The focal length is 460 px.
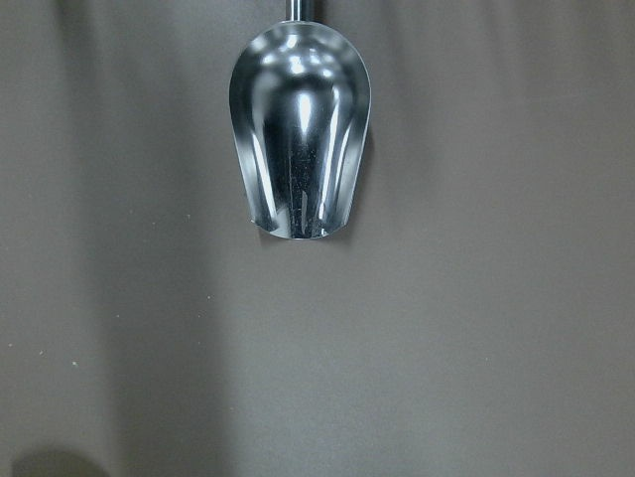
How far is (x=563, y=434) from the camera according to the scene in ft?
1.169

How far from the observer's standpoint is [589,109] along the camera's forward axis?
0.350m

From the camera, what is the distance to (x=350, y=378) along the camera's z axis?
35.2 centimetres

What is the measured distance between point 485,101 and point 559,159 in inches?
2.82

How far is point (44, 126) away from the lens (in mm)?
343

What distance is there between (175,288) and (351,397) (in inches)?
6.23

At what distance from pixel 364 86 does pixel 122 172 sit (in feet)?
0.621

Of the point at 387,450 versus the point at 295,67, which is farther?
the point at 387,450

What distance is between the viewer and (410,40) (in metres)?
0.346

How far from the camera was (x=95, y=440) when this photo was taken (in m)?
0.349

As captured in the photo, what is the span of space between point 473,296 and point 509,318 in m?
0.033

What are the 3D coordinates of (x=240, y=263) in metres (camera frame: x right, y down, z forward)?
(-0.059, 0.020, 0.349)

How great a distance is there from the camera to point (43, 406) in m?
0.348

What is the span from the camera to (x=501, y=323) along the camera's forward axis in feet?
1.159

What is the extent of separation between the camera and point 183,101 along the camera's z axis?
34.5 cm

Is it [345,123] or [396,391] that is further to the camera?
[396,391]

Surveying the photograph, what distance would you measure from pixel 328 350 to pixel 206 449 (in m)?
0.120

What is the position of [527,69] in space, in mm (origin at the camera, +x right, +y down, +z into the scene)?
(159, -128, 348)

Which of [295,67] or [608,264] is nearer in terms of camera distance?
[295,67]

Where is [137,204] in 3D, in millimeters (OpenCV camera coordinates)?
(-137, -25, 346)

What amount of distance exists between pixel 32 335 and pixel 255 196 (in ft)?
0.663
